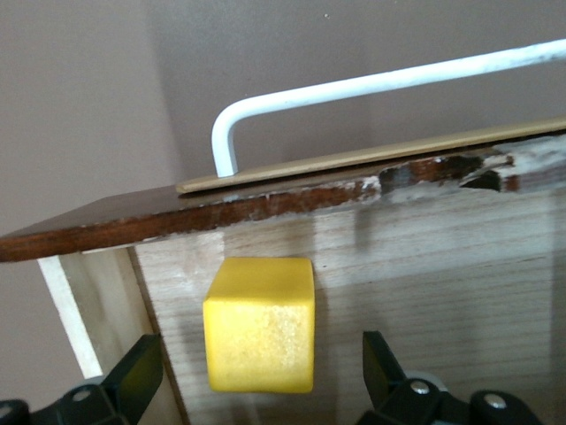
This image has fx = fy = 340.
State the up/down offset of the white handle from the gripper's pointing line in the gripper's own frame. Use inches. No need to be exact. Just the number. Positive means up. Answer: 5
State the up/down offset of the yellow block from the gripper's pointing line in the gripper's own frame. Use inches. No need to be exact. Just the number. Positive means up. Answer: 1
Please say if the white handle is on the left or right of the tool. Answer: right
